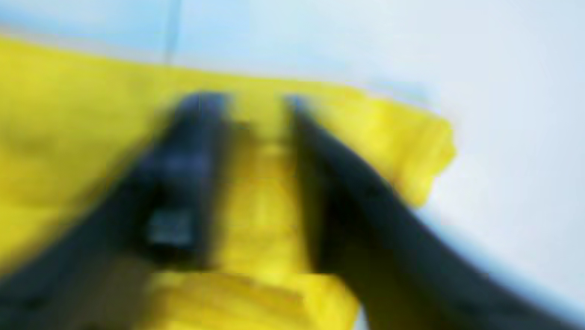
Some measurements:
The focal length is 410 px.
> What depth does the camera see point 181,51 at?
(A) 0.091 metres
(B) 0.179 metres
B
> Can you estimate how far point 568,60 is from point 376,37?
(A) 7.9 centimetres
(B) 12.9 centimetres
A
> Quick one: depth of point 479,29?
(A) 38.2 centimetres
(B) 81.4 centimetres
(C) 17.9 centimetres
C
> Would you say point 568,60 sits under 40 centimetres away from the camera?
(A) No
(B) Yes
B
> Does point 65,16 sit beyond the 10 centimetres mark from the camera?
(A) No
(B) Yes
B
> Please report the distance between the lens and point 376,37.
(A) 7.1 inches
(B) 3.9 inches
A
